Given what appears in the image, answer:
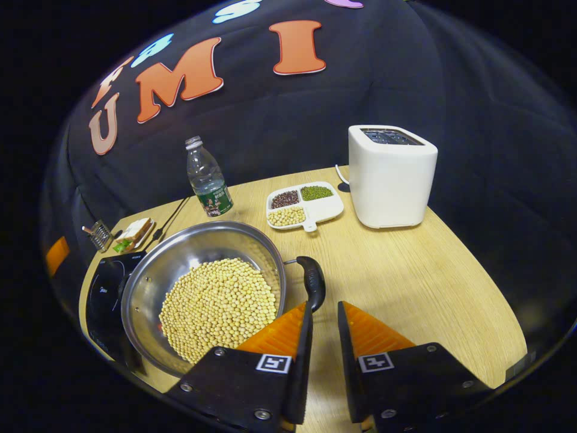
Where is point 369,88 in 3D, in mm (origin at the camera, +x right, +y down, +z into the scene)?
(243, -493, 463)

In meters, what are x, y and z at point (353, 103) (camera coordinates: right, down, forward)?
(0.190, -0.423, 0.503)

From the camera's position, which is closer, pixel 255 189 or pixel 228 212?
pixel 228 212

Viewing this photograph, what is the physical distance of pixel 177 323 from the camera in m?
0.197

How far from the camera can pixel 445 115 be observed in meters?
0.450

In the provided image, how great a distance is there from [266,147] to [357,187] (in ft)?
1.309

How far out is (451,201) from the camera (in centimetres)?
52.2

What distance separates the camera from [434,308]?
14.8cm

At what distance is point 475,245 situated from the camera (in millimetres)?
439

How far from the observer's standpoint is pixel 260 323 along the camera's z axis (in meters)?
0.190

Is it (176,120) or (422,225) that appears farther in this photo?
(176,120)

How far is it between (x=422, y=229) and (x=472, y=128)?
55.1 cm

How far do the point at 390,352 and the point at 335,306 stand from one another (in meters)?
0.148

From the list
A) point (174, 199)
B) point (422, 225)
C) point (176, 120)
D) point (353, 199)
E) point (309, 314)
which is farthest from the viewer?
point (174, 199)

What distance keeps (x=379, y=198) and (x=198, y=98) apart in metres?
0.614

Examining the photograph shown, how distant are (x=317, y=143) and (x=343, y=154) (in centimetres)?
10.6

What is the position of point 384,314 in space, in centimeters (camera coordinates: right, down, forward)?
(10.2, 12.5, 16.9)

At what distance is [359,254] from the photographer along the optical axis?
25.3cm

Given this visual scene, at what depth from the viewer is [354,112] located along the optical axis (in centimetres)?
52.3

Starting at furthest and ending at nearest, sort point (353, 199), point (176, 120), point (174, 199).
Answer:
point (174, 199), point (176, 120), point (353, 199)

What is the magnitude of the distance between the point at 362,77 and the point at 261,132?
1.306ft

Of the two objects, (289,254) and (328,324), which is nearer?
(328,324)

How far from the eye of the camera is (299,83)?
45.7cm
